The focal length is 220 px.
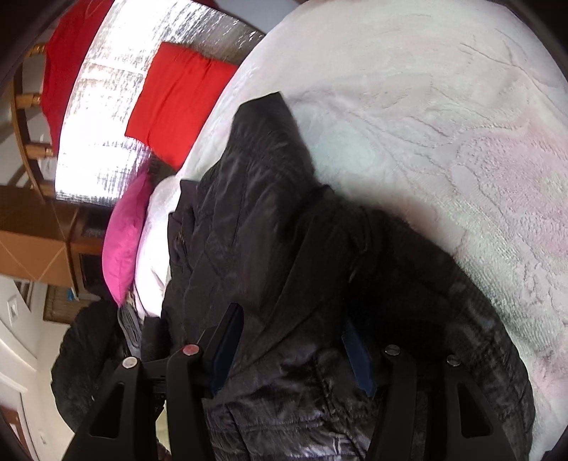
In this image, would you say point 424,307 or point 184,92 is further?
point 184,92

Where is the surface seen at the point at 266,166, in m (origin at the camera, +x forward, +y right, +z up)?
(0.129, -0.013, 0.052)

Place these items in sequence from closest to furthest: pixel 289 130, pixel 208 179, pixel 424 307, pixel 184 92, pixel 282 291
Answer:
pixel 424 307
pixel 282 291
pixel 289 130
pixel 208 179
pixel 184 92

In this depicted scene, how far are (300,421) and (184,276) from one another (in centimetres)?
27.9

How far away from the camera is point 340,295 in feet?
0.340

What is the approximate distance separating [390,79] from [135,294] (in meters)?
0.871

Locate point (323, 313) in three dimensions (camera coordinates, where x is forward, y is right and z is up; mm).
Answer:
(104, 18, -32)

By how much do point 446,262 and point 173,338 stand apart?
450 millimetres

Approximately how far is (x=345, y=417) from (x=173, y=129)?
766 mm

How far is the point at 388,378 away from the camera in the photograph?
60mm

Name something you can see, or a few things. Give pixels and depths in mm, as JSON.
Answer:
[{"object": "white bed", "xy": [444, 106], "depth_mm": 90}]

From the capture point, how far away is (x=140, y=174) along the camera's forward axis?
75.8cm

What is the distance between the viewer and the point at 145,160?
72.8cm

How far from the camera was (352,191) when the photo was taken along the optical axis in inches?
5.66

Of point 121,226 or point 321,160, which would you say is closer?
point 321,160

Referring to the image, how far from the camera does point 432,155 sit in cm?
10.1

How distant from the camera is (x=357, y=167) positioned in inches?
5.62

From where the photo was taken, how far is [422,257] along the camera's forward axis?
3.59 inches
